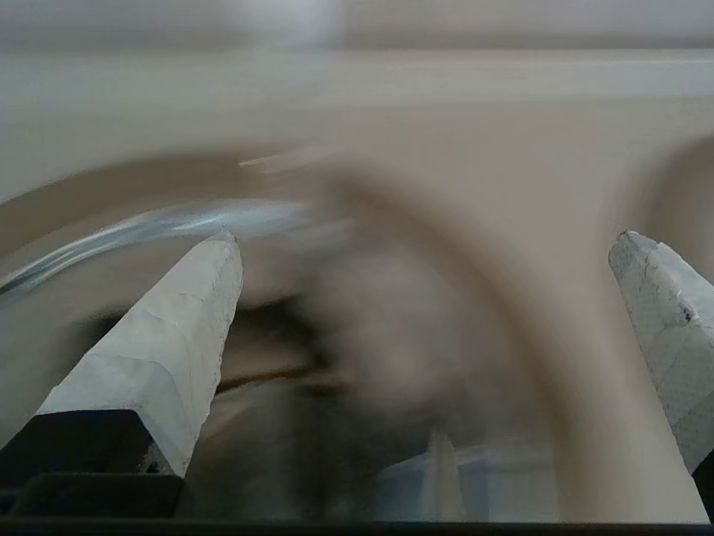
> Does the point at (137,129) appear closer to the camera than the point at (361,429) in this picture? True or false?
False.
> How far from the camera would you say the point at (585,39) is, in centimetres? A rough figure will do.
30
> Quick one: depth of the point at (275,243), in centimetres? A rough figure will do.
24
